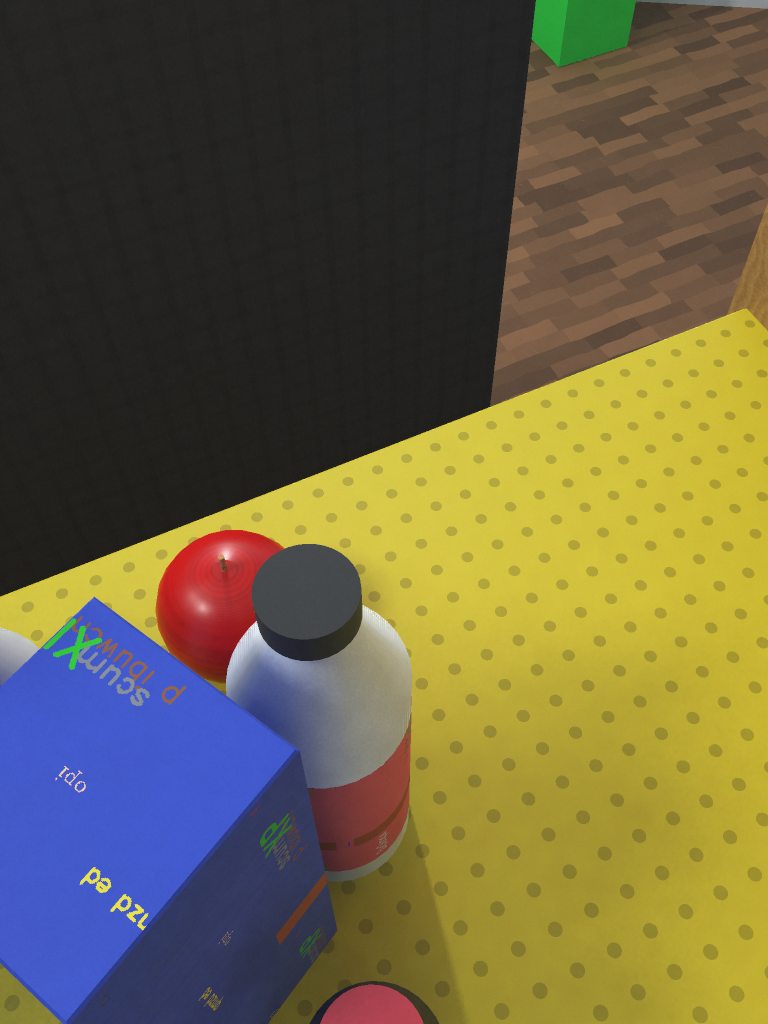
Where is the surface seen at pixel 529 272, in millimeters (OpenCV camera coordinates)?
(258, -425, 1860)

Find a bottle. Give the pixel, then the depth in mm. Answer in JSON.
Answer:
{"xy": [332, 700], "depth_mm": 303}

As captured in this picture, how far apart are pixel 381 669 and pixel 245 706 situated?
4.3cm

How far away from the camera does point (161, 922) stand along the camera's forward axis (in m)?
0.234

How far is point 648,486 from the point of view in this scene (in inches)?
20.81

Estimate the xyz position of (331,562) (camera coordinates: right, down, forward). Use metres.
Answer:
(-0.015, 0.014, 0.291)

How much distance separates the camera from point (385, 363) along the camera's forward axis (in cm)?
94.5

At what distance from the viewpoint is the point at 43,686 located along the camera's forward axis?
0.861 ft

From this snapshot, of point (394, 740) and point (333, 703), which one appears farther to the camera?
point (394, 740)

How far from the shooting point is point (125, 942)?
8.98 inches

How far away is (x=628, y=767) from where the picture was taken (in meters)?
0.447

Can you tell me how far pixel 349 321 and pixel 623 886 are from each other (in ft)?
1.871

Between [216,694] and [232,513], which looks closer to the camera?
[216,694]

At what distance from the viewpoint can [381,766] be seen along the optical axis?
33.5cm

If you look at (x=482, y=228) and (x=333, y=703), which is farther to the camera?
(x=482, y=228)

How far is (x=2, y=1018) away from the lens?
395 mm

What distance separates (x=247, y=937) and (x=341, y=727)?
2.58 inches

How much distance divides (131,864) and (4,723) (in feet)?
0.162
